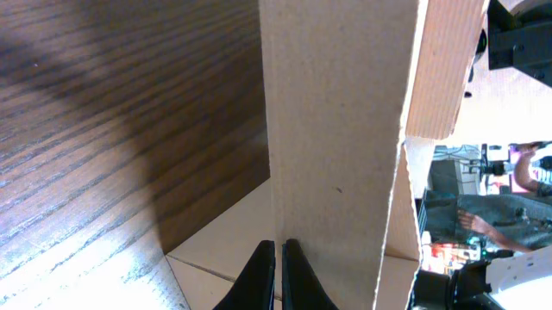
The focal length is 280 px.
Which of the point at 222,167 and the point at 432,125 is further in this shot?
the point at 222,167

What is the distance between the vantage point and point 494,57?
245mm

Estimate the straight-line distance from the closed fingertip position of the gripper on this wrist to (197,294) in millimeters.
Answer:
111

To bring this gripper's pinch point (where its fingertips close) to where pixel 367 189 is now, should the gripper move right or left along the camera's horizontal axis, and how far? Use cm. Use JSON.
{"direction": "right", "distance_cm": 2.6}

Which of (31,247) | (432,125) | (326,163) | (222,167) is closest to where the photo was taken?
(326,163)

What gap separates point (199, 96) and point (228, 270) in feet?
0.401

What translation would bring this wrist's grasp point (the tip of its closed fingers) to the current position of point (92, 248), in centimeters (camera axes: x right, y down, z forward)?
(-9.8, 1.6, 5.3)

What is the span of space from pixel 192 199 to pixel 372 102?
0.160 meters

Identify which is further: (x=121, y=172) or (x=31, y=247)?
(x=121, y=172)

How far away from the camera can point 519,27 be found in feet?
0.753

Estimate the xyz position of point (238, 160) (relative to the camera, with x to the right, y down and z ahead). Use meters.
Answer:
(-0.033, 0.004, 0.234)

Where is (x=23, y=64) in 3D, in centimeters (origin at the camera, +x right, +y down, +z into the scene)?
(-11.8, -4.2, 12.8)

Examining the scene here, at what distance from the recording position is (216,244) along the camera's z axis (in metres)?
0.180

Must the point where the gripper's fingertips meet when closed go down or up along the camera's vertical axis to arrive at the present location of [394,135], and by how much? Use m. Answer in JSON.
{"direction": "up", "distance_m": 0.039}

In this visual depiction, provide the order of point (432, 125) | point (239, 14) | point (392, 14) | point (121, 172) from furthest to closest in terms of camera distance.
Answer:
point (239, 14), point (432, 125), point (121, 172), point (392, 14)

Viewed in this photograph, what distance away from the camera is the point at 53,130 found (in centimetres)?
13.6

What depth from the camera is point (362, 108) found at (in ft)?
0.230

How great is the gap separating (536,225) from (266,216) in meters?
1.757

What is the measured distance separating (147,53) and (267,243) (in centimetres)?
14.9

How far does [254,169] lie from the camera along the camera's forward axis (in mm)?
249

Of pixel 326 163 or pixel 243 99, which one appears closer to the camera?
pixel 326 163

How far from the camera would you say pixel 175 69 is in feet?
0.623

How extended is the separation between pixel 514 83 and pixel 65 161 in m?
0.893

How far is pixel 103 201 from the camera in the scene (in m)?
0.153

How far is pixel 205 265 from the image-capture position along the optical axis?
0.161 m

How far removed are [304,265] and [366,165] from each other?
3.1 cm

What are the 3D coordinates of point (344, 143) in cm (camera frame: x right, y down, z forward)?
(1.8, -0.3, 7.6)
